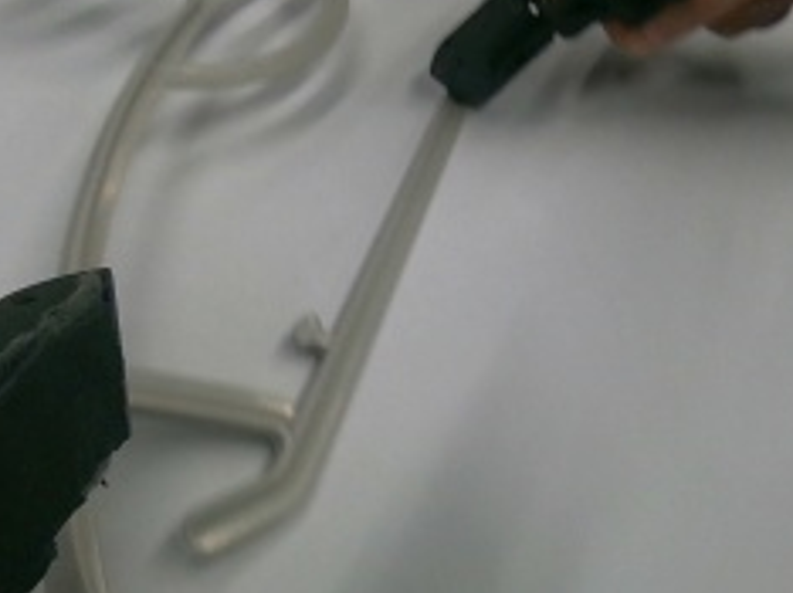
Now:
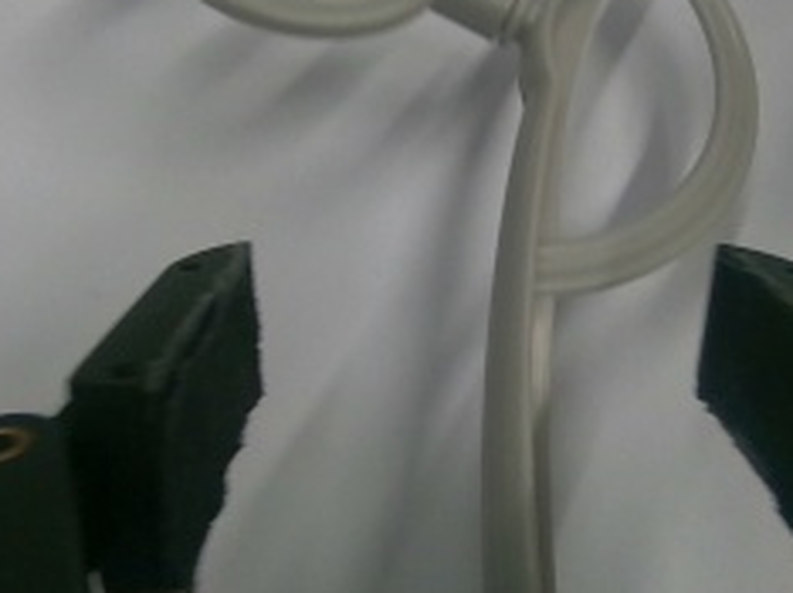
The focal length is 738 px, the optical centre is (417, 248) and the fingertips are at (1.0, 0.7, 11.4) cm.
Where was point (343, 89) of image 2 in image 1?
[102, 24]
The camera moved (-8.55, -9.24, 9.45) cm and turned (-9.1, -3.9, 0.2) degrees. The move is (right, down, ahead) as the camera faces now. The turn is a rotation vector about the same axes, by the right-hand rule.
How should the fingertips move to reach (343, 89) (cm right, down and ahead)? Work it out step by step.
Same point in image 1: (102, 24)
Lens distortion: small
Corrected for the turn = (102, 24) rotated by (9.1, 3.9, -0.2) degrees = (141, -102)
Shift in x = 141 − 343 = -202 px
Pixels from centre = 141 − 417 = -276 px
Depth = (focal length × move right − pixels from centre × move ahead) / shift = (738 × (-8.55) − (-276) × 9.45) / (-202) = (-6309.9 − (-2608.2)) / (-202) = -3701.7 / (-202) = 18.3 cm
Right of the camera = (x − centre x) × depth / focal length = (343 − 417) × 18.3 / 738 = -1.8 cm
Down from the camera = (y − centre y) × depth / focal length = (89 − 248) × 18.3 / 738 = -3.9 cm
Offset = (right, down, depth) − fingertips = (-1.8, -3.9, 18.3) − (1.0, 0.7, 11.4) = (-2.8, -4.6, 6.9) cm
Between the fingers? no
